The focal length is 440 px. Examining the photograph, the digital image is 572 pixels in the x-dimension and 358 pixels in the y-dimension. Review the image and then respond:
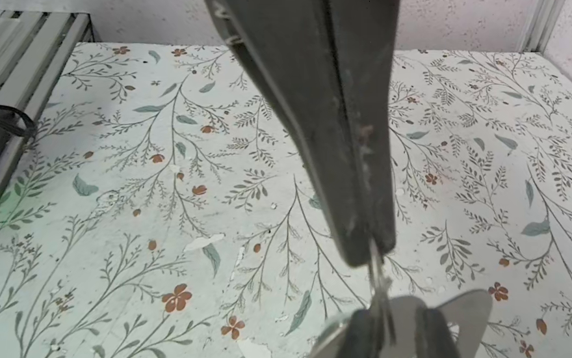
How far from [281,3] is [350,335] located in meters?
0.06

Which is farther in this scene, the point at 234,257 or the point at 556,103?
the point at 556,103

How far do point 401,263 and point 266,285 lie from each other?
0.11m

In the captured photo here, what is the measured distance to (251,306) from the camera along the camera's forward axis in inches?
14.00

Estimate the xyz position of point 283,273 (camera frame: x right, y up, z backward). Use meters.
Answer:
(0.002, -0.066, -0.373)

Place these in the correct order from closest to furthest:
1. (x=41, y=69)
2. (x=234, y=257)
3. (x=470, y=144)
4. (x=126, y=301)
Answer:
(x=126, y=301), (x=234, y=257), (x=470, y=144), (x=41, y=69)

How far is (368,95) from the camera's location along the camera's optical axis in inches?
3.58

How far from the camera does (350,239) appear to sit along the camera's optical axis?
0.10m

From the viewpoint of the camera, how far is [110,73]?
55.0 cm

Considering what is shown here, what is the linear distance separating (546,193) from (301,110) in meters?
0.45

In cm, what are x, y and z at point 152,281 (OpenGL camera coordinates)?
(-8.9, -6.4, -37.0)

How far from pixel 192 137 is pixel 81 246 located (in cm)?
13.5

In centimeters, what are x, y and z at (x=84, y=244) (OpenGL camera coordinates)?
(-14.3, -4.0, -39.2)

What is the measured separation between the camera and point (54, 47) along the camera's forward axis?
581mm

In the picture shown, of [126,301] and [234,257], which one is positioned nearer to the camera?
[126,301]

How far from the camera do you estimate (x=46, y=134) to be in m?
0.47

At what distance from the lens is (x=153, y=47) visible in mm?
597

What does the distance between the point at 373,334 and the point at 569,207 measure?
44.0 centimetres

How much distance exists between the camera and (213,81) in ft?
1.81

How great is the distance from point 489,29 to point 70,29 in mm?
643

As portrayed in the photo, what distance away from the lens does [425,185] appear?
0.44 metres

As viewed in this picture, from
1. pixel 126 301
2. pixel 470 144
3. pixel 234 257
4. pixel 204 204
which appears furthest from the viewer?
pixel 470 144

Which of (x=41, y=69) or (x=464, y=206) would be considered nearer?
(x=464, y=206)
